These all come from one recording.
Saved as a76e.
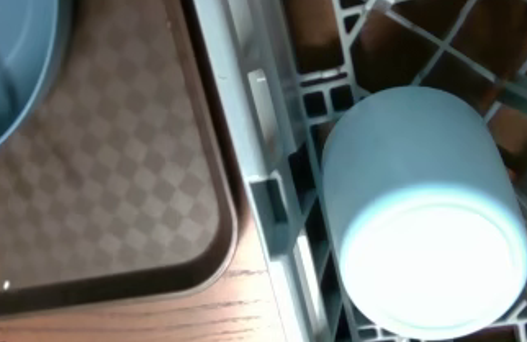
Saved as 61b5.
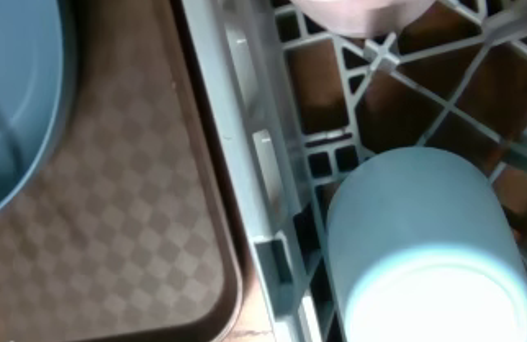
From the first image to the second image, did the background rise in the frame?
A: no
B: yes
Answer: A
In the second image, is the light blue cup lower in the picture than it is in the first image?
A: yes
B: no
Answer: A
